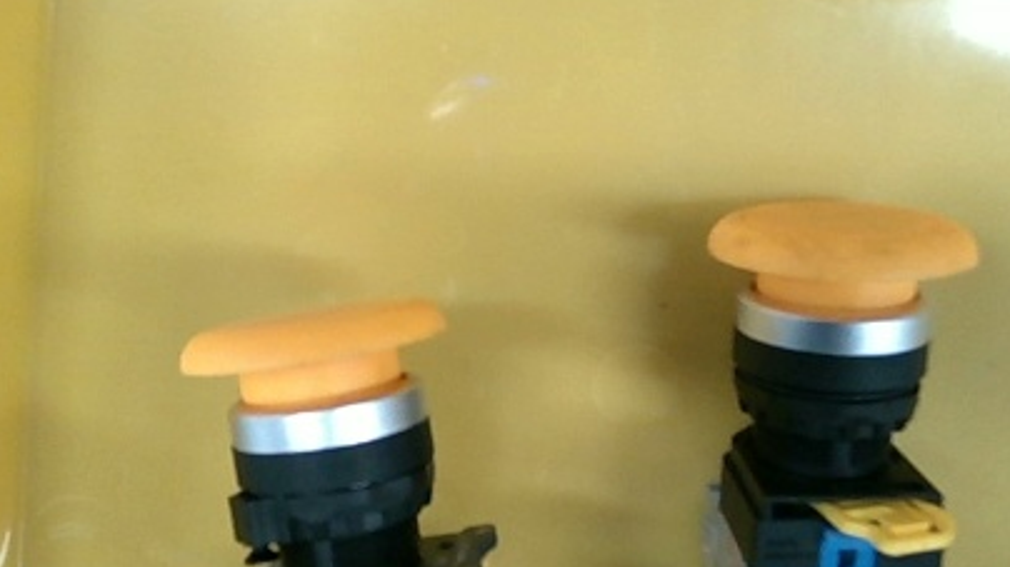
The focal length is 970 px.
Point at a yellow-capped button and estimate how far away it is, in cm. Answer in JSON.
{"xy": [333, 355], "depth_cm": 13.0}
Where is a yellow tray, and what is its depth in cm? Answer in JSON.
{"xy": [218, 13], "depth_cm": 16.6}
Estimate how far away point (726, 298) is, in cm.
17.3
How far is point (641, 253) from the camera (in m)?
0.172
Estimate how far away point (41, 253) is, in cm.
17.9
